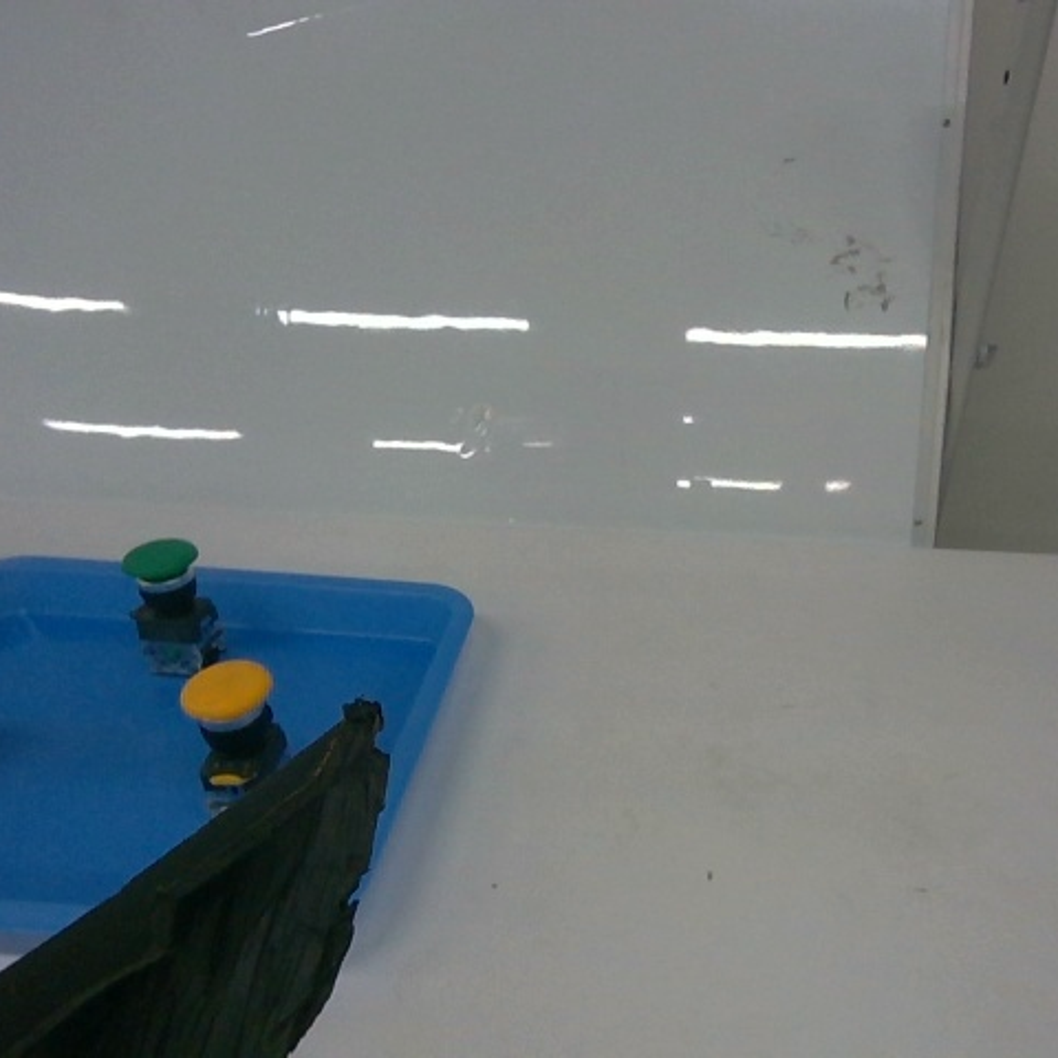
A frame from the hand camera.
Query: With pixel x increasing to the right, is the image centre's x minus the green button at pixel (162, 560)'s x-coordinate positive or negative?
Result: positive
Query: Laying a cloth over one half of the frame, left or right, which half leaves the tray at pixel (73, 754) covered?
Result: left
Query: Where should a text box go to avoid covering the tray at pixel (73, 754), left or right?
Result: right
